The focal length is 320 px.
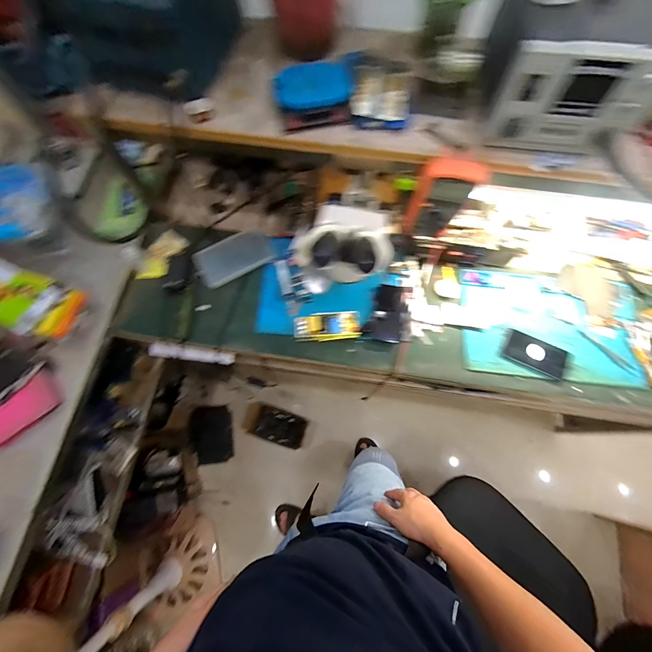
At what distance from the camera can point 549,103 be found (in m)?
0.431

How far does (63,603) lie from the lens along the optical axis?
72.0cm

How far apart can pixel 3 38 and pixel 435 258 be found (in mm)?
1454

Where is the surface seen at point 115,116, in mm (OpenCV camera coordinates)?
(-351, -349, 534)

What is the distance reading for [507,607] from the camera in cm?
35.7

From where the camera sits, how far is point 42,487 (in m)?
0.586

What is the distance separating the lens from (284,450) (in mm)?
1297

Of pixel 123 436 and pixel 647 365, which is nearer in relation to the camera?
pixel 647 365

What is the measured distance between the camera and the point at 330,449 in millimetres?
1306

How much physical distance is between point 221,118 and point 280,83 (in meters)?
0.113

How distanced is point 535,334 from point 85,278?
99.3 centimetres

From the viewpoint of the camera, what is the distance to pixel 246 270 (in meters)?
0.777

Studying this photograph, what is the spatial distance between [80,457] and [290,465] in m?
0.710

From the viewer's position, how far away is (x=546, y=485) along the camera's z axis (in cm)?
130.3

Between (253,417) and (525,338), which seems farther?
(253,417)

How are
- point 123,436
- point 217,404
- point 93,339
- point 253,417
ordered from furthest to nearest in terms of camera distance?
1. point 217,404
2. point 253,417
3. point 123,436
4. point 93,339

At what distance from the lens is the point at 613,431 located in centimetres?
121.0

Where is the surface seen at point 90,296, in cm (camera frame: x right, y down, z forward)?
(-51.1, -6.3, 69.7)

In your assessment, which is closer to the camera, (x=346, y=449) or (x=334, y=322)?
(x=334, y=322)

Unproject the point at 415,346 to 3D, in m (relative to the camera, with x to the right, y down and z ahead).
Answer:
(0.196, 0.044, 0.703)

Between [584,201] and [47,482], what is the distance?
4.250ft

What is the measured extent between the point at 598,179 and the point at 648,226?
1.806 ft

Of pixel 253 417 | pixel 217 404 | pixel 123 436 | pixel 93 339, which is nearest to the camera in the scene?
pixel 93 339
